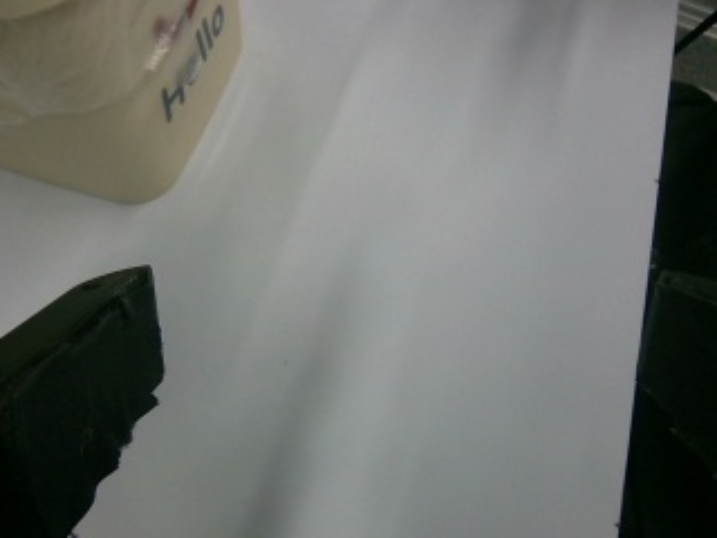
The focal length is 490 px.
How far away does the point at column 88, row 261 sit from the point where this was shot?
=> 249 millimeters.
Which one's nearer, the point at column 175, row 50 or the point at column 514, row 323?
=> The point at column 175, row 50.
Using depth, how far is the point at column 88, row 261 from the point at column 480, row 317?
=> 207 millimeters.
I want to know how far the point at column 243, row 254 is from the camera.
=> 259 millimeters.
Based on this photo, what's the distance between the point at column 243, row 254 and the point at column 162, row 299?
=> 47 millimeters.
